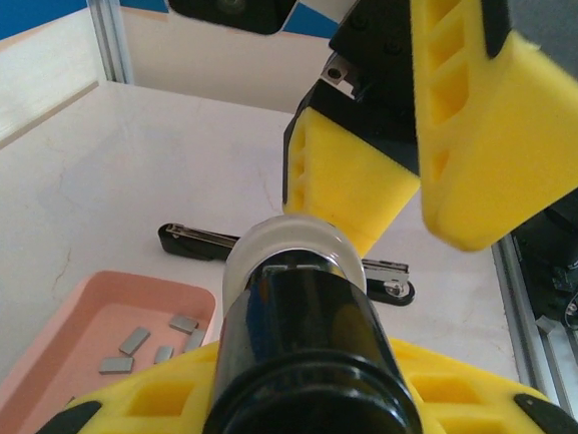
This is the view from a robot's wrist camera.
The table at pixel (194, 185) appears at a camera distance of 549 millimeters.
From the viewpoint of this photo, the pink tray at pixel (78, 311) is 362 millimeters away.
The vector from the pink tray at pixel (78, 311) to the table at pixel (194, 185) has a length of 235 millimeters.
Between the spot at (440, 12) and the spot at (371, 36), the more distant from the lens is the spot at (371, 36).
